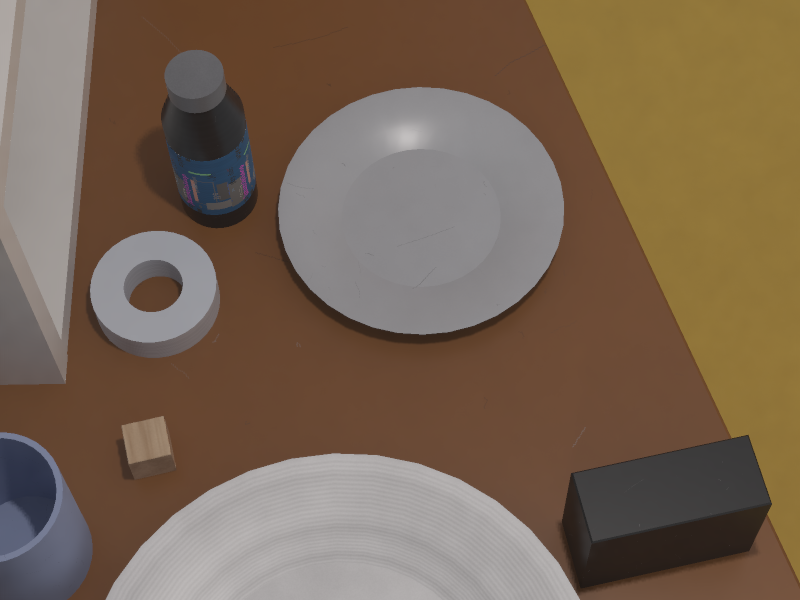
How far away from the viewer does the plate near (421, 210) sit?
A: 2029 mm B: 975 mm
B

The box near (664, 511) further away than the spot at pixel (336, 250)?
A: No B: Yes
A

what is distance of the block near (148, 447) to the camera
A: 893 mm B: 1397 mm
A

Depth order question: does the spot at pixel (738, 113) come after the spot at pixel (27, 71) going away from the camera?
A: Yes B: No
A

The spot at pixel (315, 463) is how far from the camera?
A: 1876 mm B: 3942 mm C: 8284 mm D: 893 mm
D

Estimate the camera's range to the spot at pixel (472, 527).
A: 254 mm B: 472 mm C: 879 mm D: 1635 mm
C

